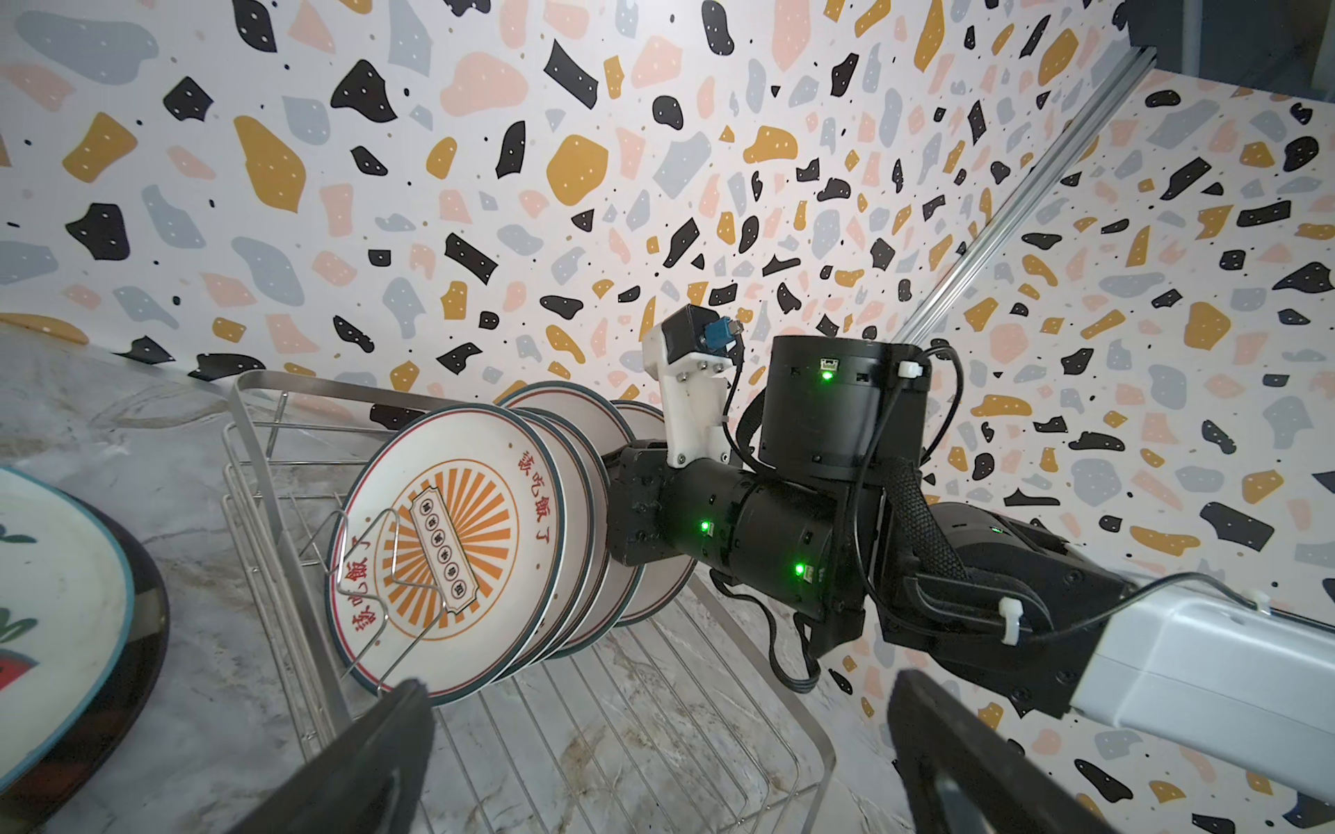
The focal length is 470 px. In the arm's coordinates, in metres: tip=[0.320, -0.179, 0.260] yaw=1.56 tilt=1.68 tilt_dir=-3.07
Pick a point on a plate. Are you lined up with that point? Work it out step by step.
Plate: pixel (456, 488)
Going straight down, the gripper lands: below the picture
Error right in the picture ≈ -0.080 m
Error up in the picture ≈ 0.223 m
Picture right, in the arm's axes = (cos(yaw), sin(yaw)) = (cos(1.56), sin(1.56)) = (0.011, 1.000)
Picture up, in the arm's axes = (-sin(yaw), cos(yaw)) = (-1.000, 0.011)
Move = error right × picture right + error up × picture up = -0.080 × (0.011, 1.000) + 0.223 × (-1.000, 0.011) = (-0.224, -0.078) m
Target = tip + move = (0.320, -0.179) + (-0.224, -0.078) = (0.096, -0.257) m
Length of the move = √((-0.224)² + (-0.078)²) = 0.237 m
Lined up (within 0.02 m)? 0.237 ≥ 0.02, so no
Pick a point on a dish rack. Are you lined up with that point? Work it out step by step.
Dish rack: pixel (646, 734)
Going straight down, the gripper lands: below the picture
Error right in the picture ≈ 0.157 m
Error up in the picture ≈ 0.241 m
Picture right, in the arm's axes = (cos(yaw), sin(yaw)) = (cos(1.56), sin(1.56)) = (0.011, 1.000)
Picture up, in the arm's axes = (-sin(yaw), cos(yaw)) = (-1.000, 0.011)
Move = error right × picture right + error up × picture up = 0.157 × (0.011, 1.000) + 0.241 × (-1.000, 0.011) = (-0.239, 0.160) m
Target = tip + move = (0.320, -0.179) + (-0.239, 0.160) = (0.081, -0.019) m
Length of the move = √((-0.239)² + 0.160²) = 0.288 m
Lined up (within 0.02 m)? 0.288 ≥ 0.02, so no
